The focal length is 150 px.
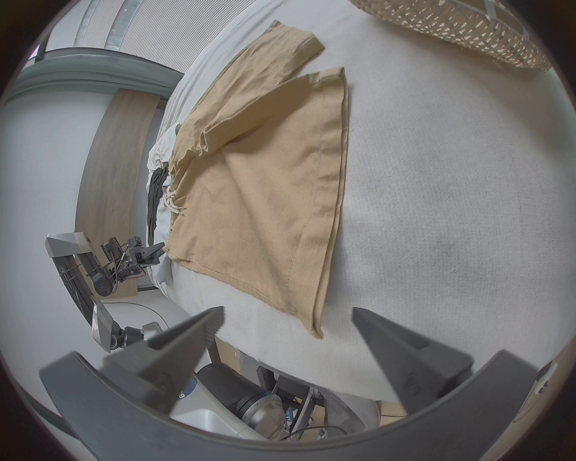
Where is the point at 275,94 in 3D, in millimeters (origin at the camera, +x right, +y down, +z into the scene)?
(-14, -162, 147)

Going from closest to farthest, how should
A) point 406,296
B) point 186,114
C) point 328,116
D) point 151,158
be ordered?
point 406,296 < point 328,116 < point 186,114 < point 151,158

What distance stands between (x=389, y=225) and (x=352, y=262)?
0.039m

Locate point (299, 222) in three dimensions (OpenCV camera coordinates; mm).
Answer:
(11, -8, 138)

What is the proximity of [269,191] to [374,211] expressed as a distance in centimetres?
10.2

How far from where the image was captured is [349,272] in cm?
11.5

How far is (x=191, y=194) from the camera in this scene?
11.83 inches

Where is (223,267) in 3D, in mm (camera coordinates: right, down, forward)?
(-95, 53, 220)

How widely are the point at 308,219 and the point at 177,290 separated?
47.3 centimetres

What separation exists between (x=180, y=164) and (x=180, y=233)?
6.02 inches

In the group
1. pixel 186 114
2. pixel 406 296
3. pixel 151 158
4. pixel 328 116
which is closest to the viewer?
pixel 406 296

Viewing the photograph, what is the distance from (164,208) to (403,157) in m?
0.594

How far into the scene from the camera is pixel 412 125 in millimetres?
79

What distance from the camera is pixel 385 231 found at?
99 millimetres

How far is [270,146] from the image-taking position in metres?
0.161

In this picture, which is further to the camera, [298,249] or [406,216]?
[298,249]

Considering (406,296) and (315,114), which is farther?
(315,114)

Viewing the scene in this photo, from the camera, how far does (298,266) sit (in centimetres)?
13.2

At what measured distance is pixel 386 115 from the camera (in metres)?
0.089

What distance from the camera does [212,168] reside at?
0.798 feet

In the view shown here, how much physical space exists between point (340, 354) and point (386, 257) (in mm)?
98

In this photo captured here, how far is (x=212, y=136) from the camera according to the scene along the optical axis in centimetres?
19.2
